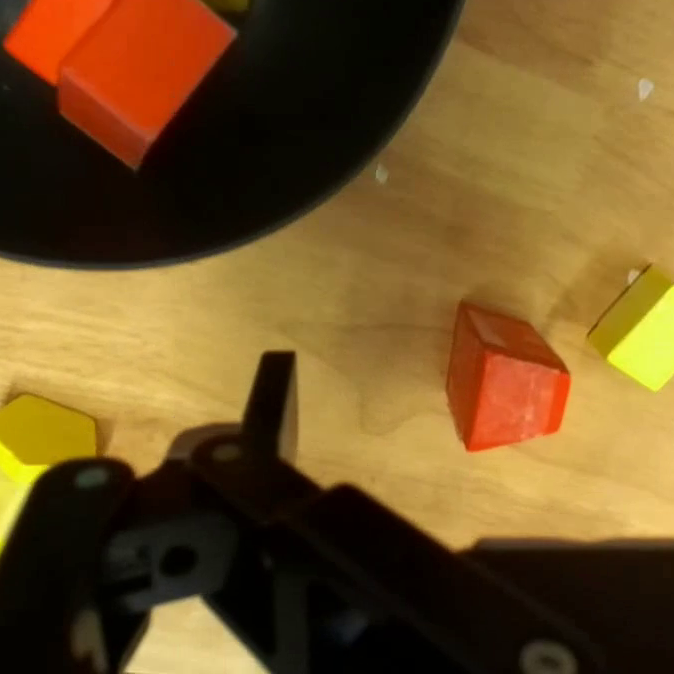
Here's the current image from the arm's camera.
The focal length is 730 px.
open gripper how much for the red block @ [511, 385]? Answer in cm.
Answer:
4.5 centimetres
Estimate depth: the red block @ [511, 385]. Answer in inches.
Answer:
Roughly 9.5 inches.
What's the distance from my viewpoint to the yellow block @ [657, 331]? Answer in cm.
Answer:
26.5 centimetres, roughly.
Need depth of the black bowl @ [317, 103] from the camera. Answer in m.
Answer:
Somewhere near 0.200 metres.
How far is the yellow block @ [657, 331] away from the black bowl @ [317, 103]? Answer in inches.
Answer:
About 5.9 inches.
